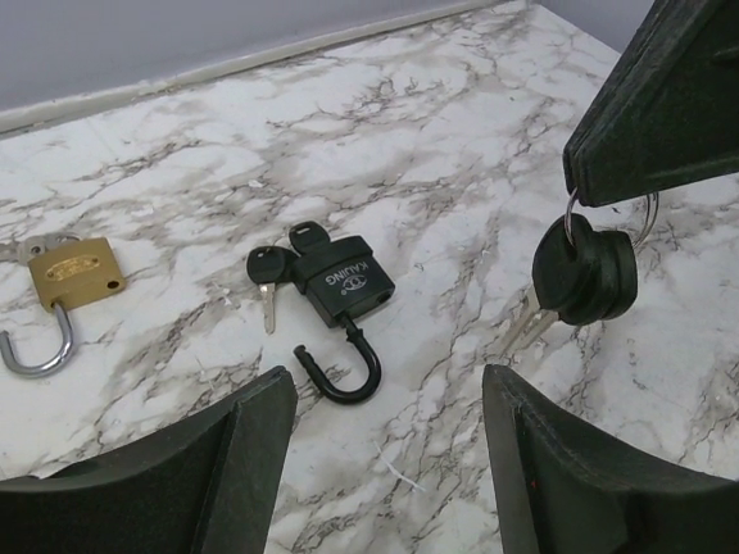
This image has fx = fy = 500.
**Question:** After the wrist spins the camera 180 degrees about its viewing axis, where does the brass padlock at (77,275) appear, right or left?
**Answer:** Right

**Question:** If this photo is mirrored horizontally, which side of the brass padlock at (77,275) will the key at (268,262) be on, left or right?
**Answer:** Left

